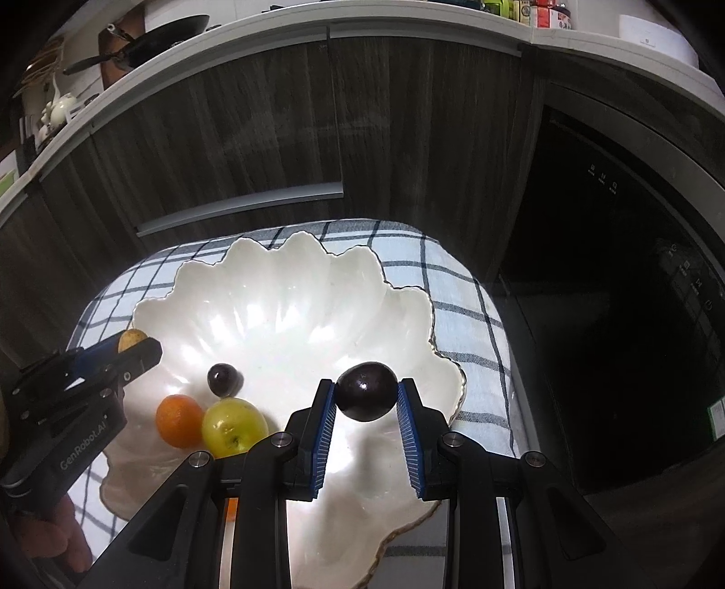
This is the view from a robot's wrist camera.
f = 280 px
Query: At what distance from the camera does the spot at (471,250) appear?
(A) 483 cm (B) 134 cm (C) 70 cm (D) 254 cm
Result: (C) 70 cm
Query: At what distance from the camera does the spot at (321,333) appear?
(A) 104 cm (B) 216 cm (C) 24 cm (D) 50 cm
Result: (C) 24 cm
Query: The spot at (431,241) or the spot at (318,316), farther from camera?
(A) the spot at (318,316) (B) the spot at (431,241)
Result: (B) the spot at (431,241)
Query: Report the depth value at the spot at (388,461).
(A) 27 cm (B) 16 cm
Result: (B) 16 cm
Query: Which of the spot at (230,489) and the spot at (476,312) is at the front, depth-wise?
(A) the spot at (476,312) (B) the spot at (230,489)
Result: (B) the spot at (230,489)
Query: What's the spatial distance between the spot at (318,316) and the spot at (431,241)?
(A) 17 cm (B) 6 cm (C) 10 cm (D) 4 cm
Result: (A) 17 cm
